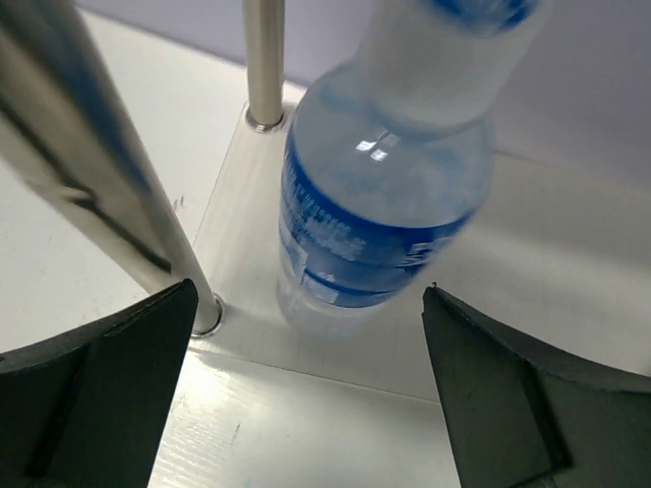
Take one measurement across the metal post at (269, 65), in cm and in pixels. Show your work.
Physical span ~ 2.2 cm
Edges: (247, 65), (282, 65)
Span in the image = 282 - 247 = 35 px
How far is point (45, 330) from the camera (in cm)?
28.9
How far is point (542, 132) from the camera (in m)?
0.344
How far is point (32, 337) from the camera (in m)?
0.287
